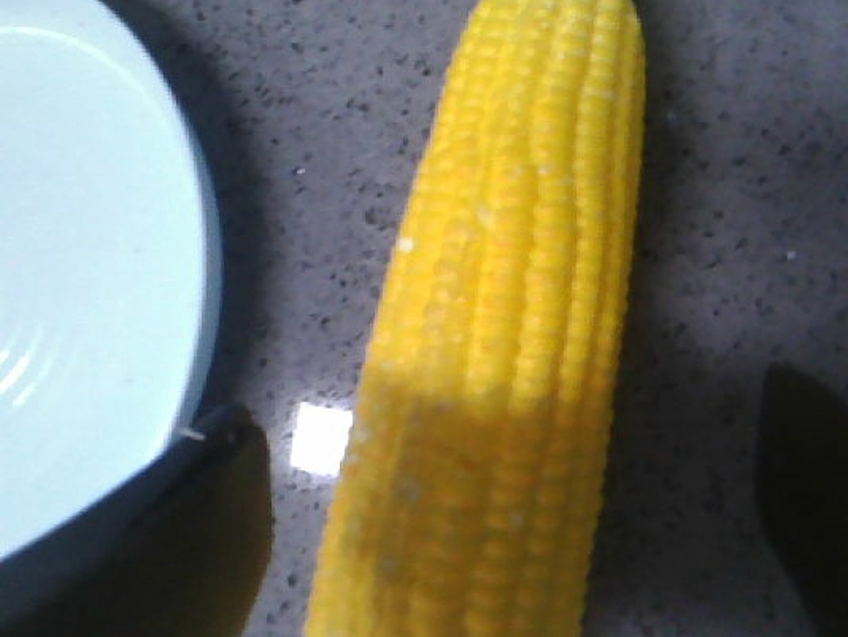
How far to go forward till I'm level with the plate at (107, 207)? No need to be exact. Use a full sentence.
Moving straight along its axis, the tool tip reaches the level of the plate at (107, 207) after 0.10 m.
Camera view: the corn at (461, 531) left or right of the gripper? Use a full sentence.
In the photo, the corn at (461, 531) is found to the left of the gripper.
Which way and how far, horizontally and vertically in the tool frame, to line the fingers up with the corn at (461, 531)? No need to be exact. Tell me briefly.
Shift 0.01 m left and 0.02 m down.
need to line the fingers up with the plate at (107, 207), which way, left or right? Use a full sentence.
Horizontally, the plate at (107, 207) is offset from the gripper to the left.
